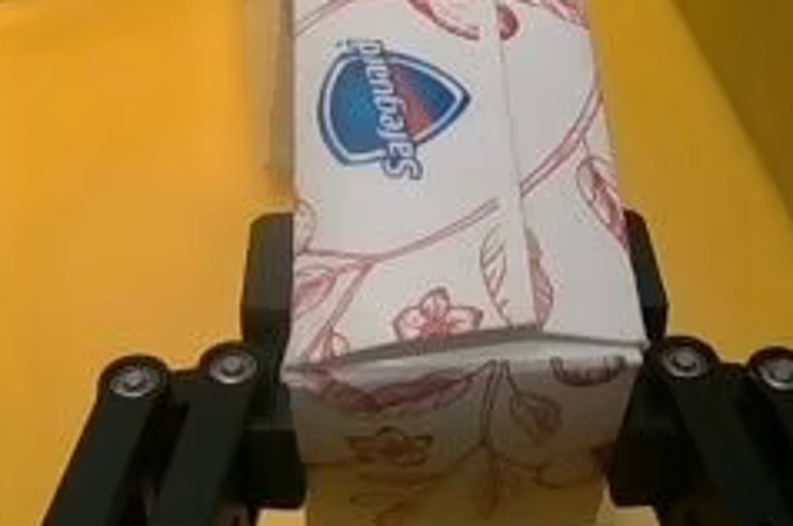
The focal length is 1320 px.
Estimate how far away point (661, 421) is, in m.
0.147
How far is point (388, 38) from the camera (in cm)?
15.9
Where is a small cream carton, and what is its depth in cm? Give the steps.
Position in the image: (464, 341)
Edges: (298, 227), (625, 221)
Size in pixels = √((625 - 298)² + (227 - 221)²) = 327 px
Physical size ≈ 3.7 cm
Depth = focal length × physical size / size in pixels = 1320 × 3.7 / 327 = 14.9 cm
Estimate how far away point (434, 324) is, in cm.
14.2
